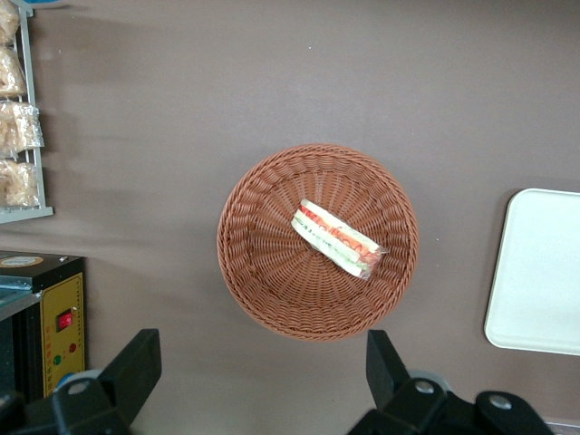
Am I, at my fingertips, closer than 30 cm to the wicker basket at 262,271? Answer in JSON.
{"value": false}
